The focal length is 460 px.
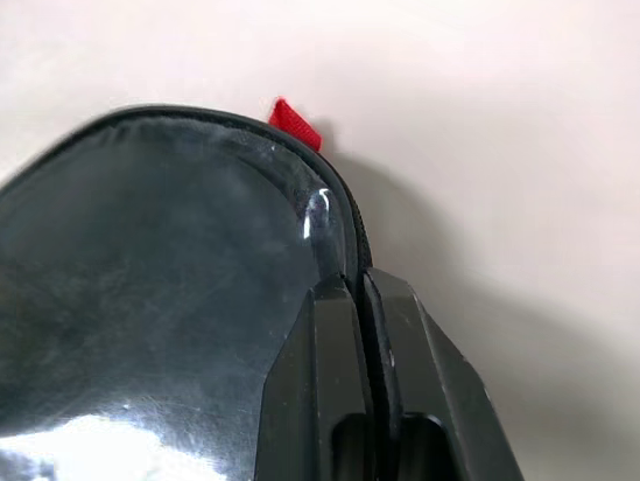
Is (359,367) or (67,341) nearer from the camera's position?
(359,367)

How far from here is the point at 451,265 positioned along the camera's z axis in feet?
0.413

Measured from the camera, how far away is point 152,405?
0.108 meters

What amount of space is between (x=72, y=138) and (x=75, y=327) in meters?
0.080

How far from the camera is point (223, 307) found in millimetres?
114

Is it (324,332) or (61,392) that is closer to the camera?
(324,332)

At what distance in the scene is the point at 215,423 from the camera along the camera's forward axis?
100 mm

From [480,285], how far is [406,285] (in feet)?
0.145

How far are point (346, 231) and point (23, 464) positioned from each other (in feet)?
0.333

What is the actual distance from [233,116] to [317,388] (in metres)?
0.095

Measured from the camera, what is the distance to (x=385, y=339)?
2.82 inches

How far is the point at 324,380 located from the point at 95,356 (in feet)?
0.273

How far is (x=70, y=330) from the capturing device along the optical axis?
0.414 feet

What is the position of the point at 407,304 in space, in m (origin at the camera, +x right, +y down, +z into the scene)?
(0.015, 0.011, 0.079)

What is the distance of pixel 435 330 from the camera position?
0.076 meters

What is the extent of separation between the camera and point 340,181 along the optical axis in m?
0.113

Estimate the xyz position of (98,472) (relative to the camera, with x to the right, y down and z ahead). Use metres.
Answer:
(-0.052, 0.055, 0.106)

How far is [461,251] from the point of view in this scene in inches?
4.98

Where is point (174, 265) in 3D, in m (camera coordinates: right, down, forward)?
(-0.040, 0.007, 0.125)

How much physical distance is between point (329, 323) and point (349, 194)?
4.5 cm

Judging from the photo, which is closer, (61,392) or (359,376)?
(359,376)
